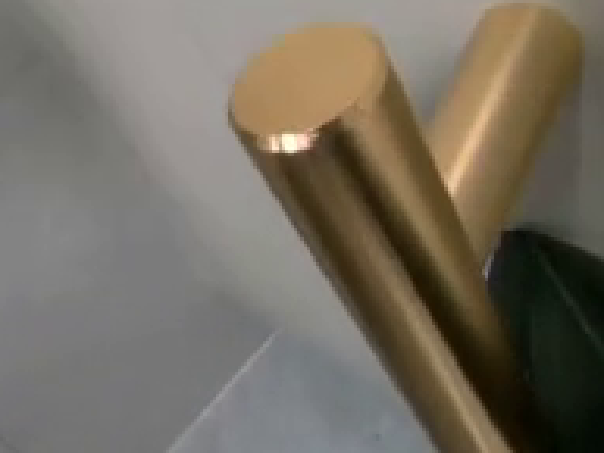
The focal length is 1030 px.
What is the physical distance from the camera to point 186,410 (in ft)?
2.759

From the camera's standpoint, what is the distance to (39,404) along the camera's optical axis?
727 millimetres

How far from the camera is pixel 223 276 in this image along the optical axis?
2.565ft

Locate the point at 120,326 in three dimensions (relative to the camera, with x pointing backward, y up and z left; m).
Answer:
(-0.739, -0.073, 0.133)

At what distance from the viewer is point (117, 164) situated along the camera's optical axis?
659mm

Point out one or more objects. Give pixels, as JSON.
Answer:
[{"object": "handle", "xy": [408, 329]}]

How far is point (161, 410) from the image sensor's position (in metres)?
0.819

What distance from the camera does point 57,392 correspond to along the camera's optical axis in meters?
0.733

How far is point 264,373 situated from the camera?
34.38 inches

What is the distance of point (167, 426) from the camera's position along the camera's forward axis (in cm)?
83.7

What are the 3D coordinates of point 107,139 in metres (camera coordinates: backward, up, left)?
(-0.644, 0.056, 0.124)
